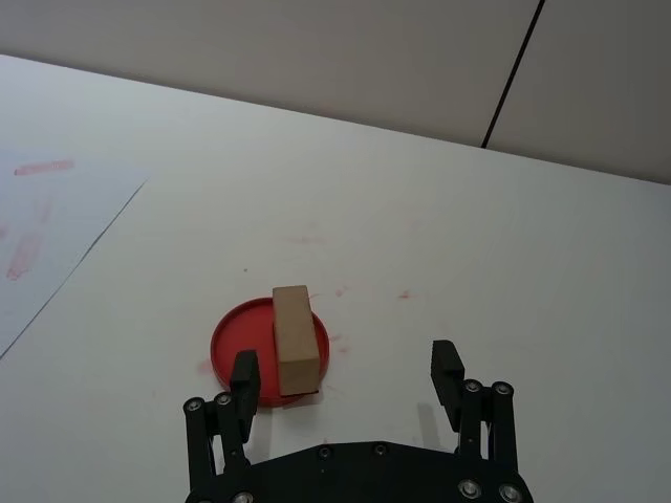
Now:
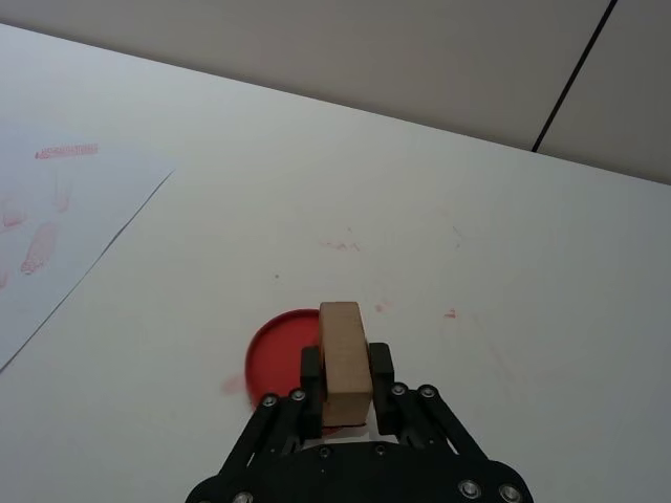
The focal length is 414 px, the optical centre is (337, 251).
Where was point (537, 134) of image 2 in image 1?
[485, 131]
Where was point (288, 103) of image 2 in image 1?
[253, 114]
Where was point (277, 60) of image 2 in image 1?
[241, 74]
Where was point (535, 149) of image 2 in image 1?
[484, 145]
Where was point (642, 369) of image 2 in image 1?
[575, 334]
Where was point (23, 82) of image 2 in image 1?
[0, 105]
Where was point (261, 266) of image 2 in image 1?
[229, 262]
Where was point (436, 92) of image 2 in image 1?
[391, 97]
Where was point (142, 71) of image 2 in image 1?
[114, 90]
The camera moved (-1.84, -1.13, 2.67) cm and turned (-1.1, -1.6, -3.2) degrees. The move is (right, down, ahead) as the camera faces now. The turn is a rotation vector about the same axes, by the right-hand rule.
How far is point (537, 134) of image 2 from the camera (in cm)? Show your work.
In image 1: (485, 131)
Lens distortion: small
Without the rotation = (485, 131) rotated by (1.1, 1.6, 3.2) degrees = (506, 130)
Disparity in x = 506 - 537 = -31 px
Pixels from centre = 506 - 337 = 169 px
Depth = (focal length * move right - pixels from centre * move ahead) / disparity = (414 * (-1.84) - 169 * 2.67) / (-31) = (-761.76 - 451.23) / (-31) = -1212.99 / (-31) = 39.1 cm
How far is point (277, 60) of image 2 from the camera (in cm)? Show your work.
In image 1: (241, 74)
Lens distortion: small
Without the rotation = (241, 74) rotated by (1.1, 1.6, 3.2) degrees = (263, 61)
Disparity in x = 263 - 277 = -14 px
Pixels from centre = 263 - 337 = -74 px
Depth = (focal length * move right - pixels from centre * move ahead) / disparity = (414 * (-1.84) - (-74) * 2.67) / (-14) = (-761.76 - (-197.58)) / (-14) = -564.18 / (-14) = 40.3 cm
